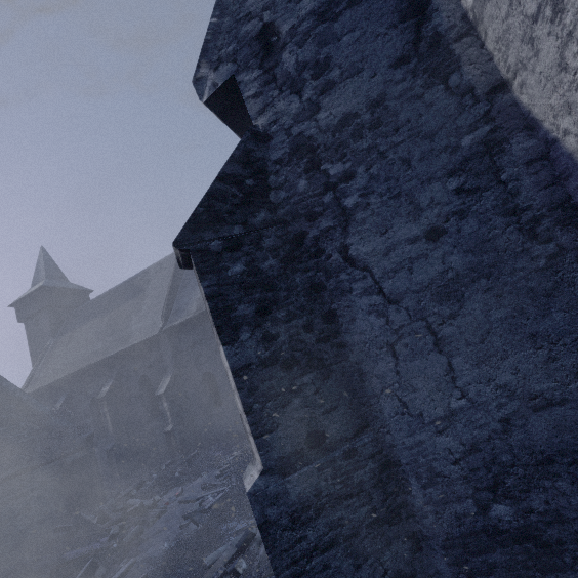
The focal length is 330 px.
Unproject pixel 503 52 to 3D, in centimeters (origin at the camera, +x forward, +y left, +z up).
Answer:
(298, -189, 207)

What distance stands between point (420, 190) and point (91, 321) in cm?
2646

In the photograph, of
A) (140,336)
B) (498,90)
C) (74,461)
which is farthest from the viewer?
(140,336)

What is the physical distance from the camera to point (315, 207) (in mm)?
3765

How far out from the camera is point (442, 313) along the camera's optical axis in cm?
320

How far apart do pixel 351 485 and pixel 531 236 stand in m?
2.87

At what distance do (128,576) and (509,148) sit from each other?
1030cm

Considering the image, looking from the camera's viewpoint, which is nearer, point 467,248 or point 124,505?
point 467,248

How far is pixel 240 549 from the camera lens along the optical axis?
5711 mm

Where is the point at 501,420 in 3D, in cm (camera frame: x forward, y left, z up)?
(294, -194, -121)

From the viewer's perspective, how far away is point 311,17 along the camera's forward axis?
3958 mm

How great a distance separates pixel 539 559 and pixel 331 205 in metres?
3.81

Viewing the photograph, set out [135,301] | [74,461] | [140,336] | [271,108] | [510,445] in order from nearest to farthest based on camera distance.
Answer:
[510,445], [271,108], [74,461], [140,336], [135,301]

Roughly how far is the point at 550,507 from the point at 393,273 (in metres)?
2.46

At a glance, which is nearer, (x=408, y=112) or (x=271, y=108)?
(x=408, y=112)

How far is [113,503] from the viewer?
39.6 ft

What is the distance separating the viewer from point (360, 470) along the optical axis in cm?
319

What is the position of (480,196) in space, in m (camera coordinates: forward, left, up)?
(3.15, -1.81, 0.87)

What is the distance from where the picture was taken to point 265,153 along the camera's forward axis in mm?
4010

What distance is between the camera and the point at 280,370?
130 inches

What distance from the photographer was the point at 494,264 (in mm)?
3063

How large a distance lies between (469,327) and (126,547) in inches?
415

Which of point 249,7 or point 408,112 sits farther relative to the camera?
point 249,7
